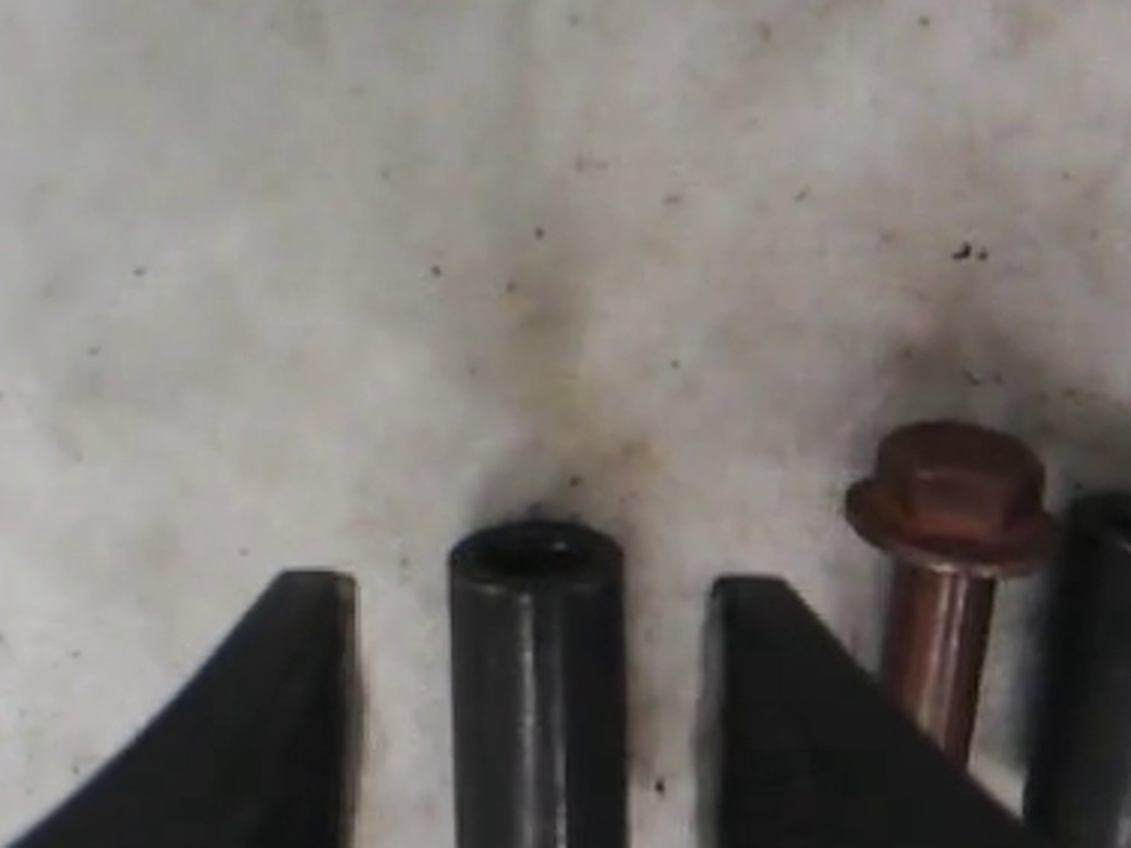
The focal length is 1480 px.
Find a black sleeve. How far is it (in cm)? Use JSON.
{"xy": [539, 714], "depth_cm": 14.2}
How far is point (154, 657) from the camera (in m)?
0.16
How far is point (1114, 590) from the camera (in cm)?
14.5
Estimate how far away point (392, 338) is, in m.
0.15
